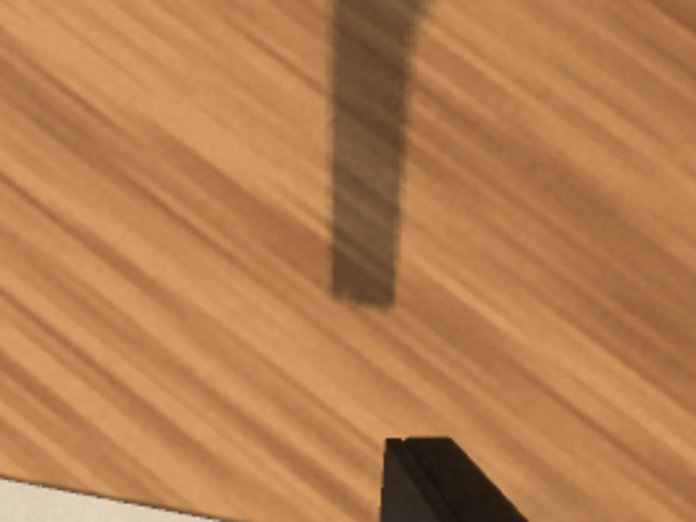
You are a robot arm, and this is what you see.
how about pixel [261, 61], is it farther than 300 millimetres from the camera Answer: nope
How far is it from pixel [555, 232] over to pixel [689, 140]? Measure in mm. Answer: About 20 millimetres apart.
More than 90 millimetres between the camera and pixel [555, 232]? Answer: yep
Check whether the distance from the camera to pixel [17, 161] is below 70 millimetres. Answer: nope
I'd like the distance from the camera to pixel [127, 153]. Measure in mm. Answer: 148 millimetres.
Estimate how far from the lens pixel [77, 352] is. Measure in mm. Answer: Its depth is about 148 millimetres.
Estimate depth: pixel [53, 224]. Measure in mm. Answer: 147 millimetres, roughly.
Depth reading at pixel [689, 140]? Measure in mm. Answer: It's 156 millimetres away.
